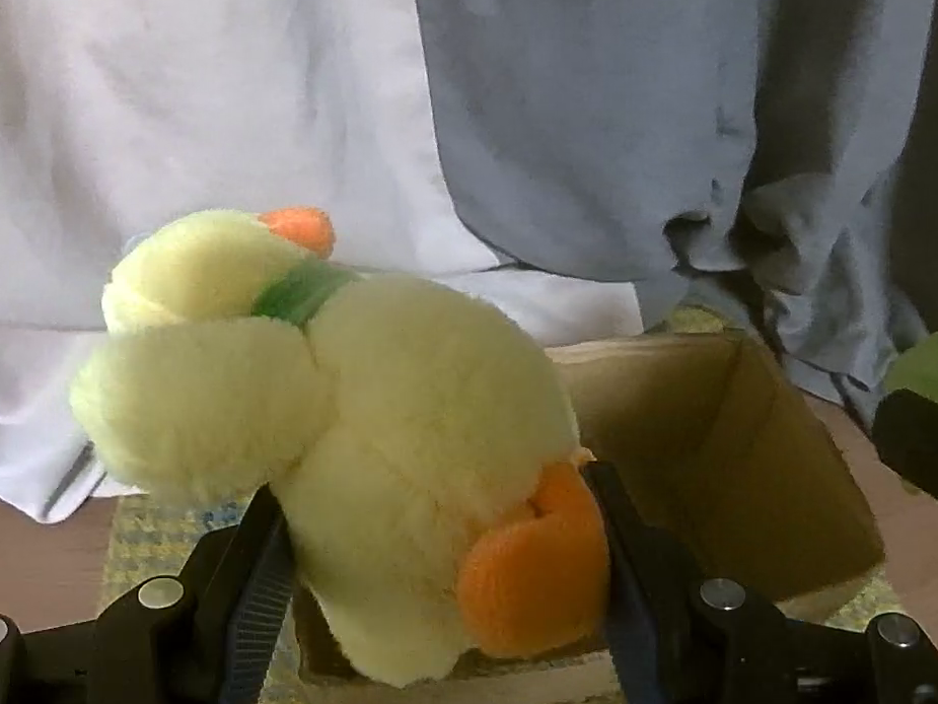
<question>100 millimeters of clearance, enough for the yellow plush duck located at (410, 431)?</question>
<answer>yes</answer>
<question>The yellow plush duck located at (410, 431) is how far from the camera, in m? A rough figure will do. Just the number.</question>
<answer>0.09</answer>
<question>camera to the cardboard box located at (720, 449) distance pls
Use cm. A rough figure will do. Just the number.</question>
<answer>33</answer>
